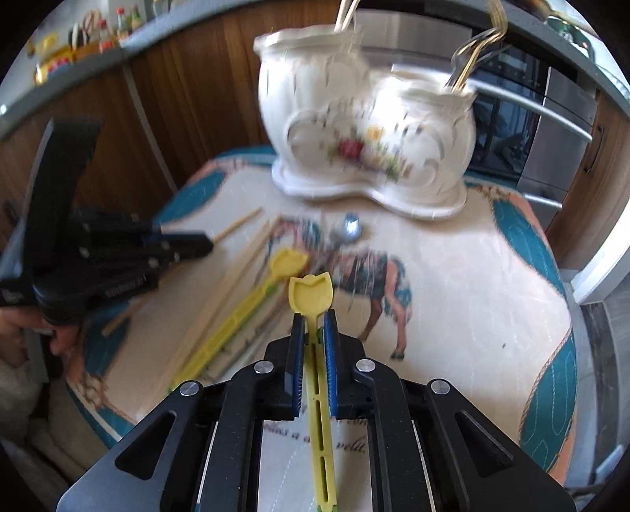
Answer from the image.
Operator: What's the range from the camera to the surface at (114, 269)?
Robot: Relative to the camera, the surface at (114, 269) sits at a depth of 104 mm.
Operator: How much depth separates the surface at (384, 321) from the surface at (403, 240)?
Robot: With the surface at (384, 321) set to zero depth, the surface at (403, 240) sits at 39 mm.
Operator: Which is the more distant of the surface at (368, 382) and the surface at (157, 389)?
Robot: Between the surface at (368, 382) and the surface at (157, 389), the one lying at greater depth is the surface at (157, 389).
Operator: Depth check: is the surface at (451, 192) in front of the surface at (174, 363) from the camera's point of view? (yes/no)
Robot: no
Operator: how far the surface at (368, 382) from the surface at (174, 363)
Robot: distance from the surface at (368, 382) to the surface at (174, 363) is roughly 135 mm
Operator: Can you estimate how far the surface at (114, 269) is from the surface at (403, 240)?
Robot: The vector from the surface at (403, 240) to the surface at (114, 269) has a length of 203 mm.
